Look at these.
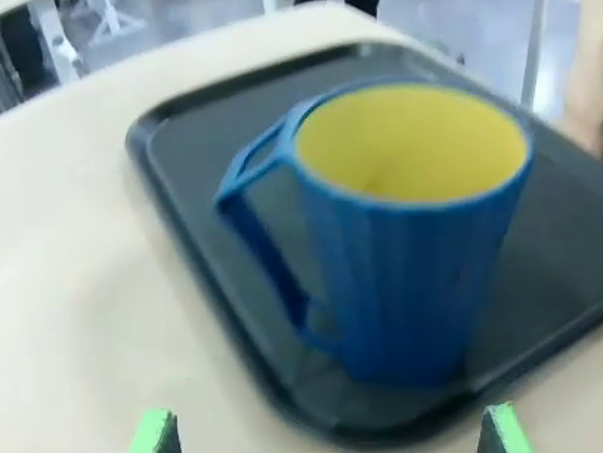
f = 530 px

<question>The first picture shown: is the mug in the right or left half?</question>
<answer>right</answer>
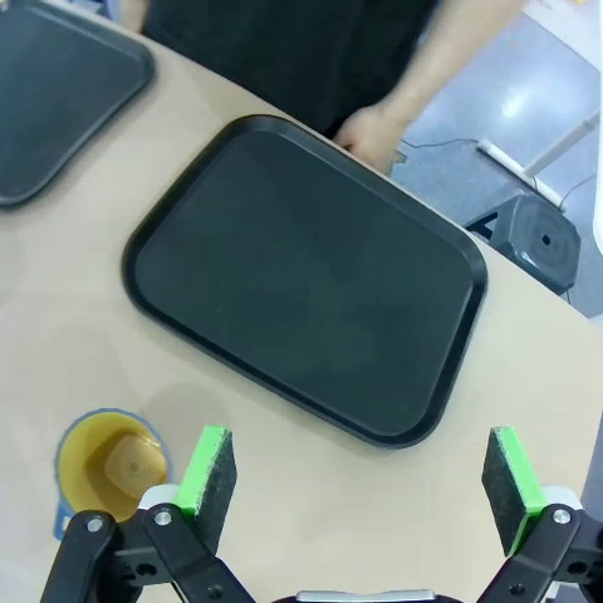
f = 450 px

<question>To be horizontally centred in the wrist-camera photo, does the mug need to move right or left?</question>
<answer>right</answer>
